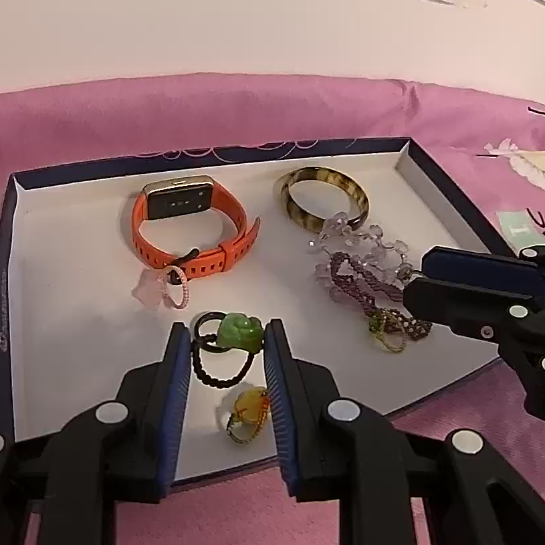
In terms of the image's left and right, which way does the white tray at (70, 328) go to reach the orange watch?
right

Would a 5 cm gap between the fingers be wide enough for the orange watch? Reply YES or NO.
NO

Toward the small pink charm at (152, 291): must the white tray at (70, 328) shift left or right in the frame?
right

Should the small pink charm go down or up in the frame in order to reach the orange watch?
up

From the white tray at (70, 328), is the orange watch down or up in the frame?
up

